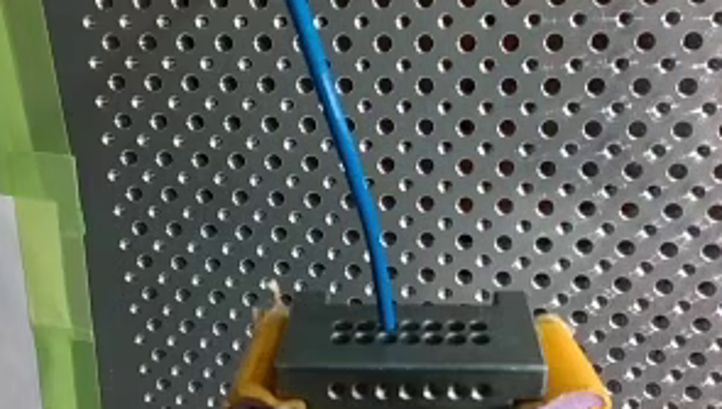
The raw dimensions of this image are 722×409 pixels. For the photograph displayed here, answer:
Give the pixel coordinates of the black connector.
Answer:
(412, 351)

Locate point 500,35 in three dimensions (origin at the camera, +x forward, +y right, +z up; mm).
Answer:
(343, 65, 79)

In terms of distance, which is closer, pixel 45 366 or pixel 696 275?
pixel 696 275

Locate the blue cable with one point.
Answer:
(336, 126)

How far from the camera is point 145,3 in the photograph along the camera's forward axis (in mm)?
378

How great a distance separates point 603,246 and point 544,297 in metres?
0.041

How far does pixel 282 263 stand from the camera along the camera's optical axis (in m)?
0.410

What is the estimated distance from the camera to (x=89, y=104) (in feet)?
1.310

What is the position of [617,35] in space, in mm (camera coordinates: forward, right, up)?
(333, 117, 77)

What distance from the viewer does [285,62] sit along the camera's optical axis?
37.3cm

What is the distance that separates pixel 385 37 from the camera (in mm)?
359

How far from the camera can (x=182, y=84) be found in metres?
0.385

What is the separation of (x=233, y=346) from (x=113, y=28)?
7.28 inches

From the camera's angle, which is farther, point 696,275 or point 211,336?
point 211,336

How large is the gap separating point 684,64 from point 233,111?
0.219m

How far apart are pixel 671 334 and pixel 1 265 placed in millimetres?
381

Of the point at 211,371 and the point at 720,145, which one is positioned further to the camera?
the point at 211,371

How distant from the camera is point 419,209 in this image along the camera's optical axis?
38.0 centimetres

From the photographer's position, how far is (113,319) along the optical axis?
442 millimetres
